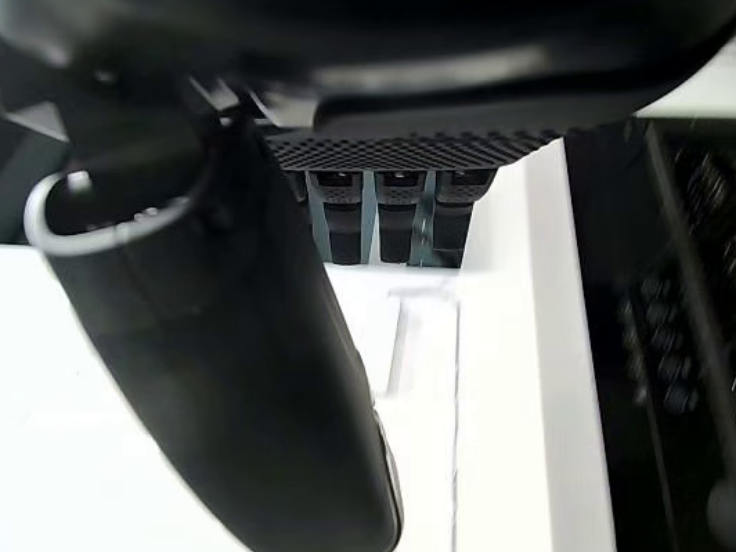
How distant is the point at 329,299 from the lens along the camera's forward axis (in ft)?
0.238

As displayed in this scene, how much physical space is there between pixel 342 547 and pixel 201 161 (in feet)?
0.269

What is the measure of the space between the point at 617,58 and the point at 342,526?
0.301ft

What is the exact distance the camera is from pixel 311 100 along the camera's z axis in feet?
0.182

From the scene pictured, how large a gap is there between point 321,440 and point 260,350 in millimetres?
23

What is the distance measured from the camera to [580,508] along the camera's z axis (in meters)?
0.253

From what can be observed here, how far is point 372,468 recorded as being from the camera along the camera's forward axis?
84 millimetres

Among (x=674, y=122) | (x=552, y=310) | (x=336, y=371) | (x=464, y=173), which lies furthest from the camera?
(x=674, y=122)

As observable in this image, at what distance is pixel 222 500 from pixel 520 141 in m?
0.081

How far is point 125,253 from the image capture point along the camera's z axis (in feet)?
0.167

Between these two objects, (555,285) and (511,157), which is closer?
(511,157)

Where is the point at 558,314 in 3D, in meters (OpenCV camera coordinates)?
(0.149, 0.030, 0.323)

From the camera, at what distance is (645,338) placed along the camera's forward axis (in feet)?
1.215

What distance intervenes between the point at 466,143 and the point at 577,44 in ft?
0.089

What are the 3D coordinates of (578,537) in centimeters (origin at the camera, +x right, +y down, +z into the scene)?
(12.7, 15.8, 24.5)

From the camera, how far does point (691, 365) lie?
0.358 meters

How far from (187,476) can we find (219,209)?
46 mm

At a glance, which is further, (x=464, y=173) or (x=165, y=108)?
(x=464, y=173)

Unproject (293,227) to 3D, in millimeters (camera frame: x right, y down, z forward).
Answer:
(-12, -8, 65)

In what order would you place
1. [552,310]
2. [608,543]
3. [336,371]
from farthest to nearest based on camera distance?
[552,310], [608,543], [336,371]

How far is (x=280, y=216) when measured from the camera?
0.205ft

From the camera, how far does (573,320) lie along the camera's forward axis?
32.0cm

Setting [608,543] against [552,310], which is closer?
[608,543]
